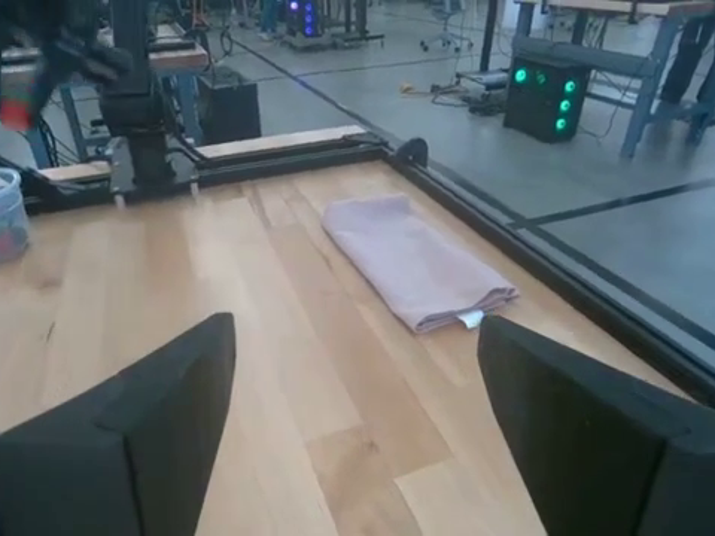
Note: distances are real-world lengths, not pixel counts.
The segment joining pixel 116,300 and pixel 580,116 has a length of 3532 millimetres.
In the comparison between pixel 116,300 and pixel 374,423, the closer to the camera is pixel 374,423.
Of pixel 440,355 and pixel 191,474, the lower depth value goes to pixel 191,474.
